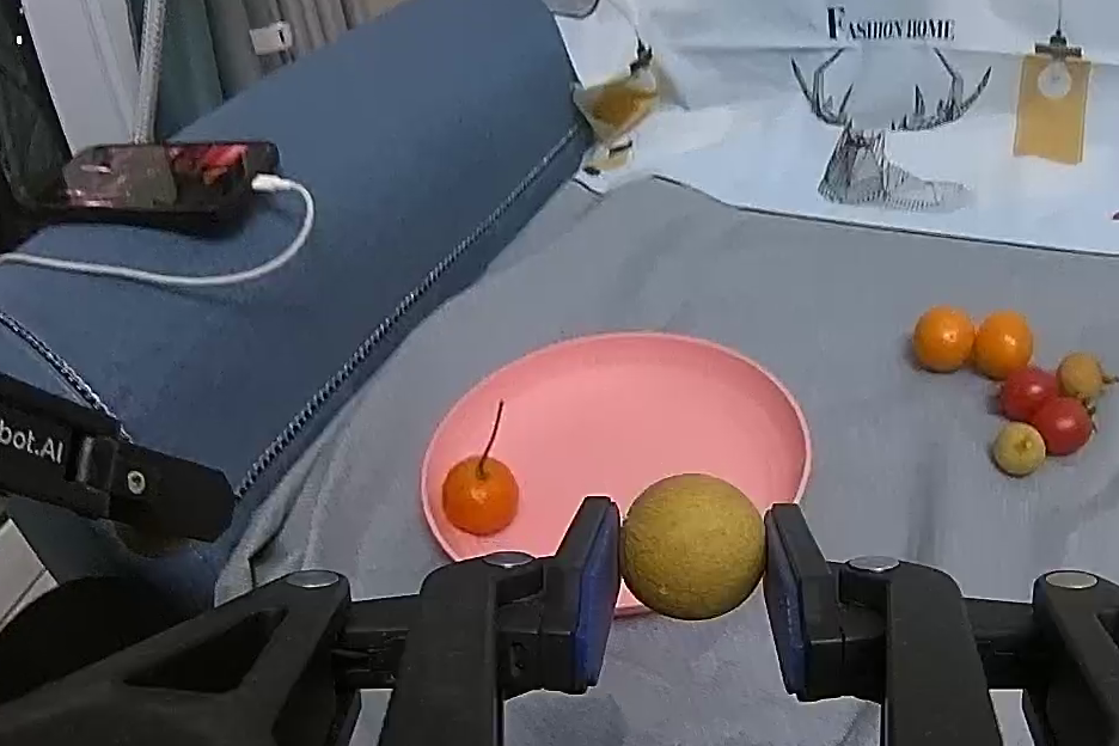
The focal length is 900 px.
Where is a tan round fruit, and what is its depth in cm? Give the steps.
Location: (691, 546)
Edge pixels: (692, 474), (692, 621)
Span in the image = 621 - 474 = 147 px
Physical span ≈ 2.2 cm
Distance from the camera = focal length * physical span / span in the image = 900 * 2.2 / 147 = 13.5 cm
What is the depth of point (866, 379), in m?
0.521
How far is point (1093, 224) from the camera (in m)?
0.626
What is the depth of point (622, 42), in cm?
74.3
